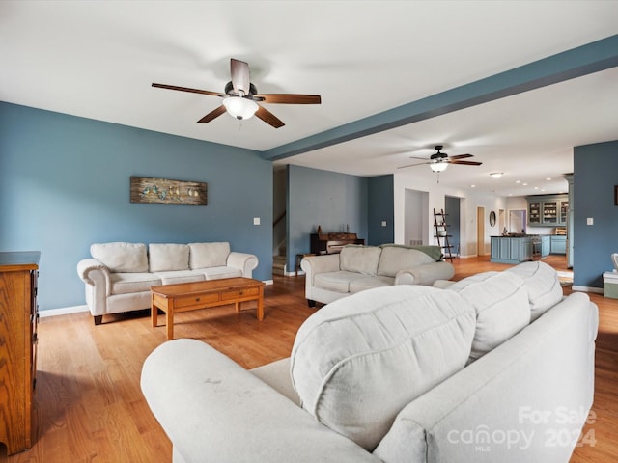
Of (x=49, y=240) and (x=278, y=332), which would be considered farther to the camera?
(x=49, y=240)

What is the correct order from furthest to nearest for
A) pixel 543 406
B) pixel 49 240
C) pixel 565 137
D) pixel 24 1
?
pixel 565 137 > pixel 49 240 > pixel 24 1 > pixel 543 406

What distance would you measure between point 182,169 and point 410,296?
4.82m

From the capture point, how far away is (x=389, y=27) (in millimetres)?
2254

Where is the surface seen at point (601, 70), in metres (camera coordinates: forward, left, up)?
(2.64, -2.46, 1.35)

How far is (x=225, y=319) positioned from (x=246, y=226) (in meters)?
2.37

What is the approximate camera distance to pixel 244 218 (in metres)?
5.68

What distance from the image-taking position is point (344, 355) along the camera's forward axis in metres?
0.60

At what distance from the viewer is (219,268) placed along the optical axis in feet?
14.8

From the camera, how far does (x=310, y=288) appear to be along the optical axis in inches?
160

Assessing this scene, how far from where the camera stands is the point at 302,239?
7.20 meters

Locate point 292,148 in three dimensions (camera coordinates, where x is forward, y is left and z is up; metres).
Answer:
(5.26, 0.28, 1.40)

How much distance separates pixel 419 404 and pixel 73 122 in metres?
4.97

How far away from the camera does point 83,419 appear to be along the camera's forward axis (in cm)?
177

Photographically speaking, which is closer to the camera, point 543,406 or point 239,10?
point 543,406

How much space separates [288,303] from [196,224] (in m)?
2.03

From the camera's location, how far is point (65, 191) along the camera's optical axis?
12.9 feet

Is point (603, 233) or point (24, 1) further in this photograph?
point (603, 233)

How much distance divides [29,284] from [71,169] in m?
3.14

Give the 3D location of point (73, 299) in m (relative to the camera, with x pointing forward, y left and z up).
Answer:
(3.97, 2.98, -0.86)

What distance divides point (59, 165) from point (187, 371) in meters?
4.26

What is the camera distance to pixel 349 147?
550 centimetres

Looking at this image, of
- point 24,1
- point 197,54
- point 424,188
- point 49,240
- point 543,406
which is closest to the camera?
point 543,406
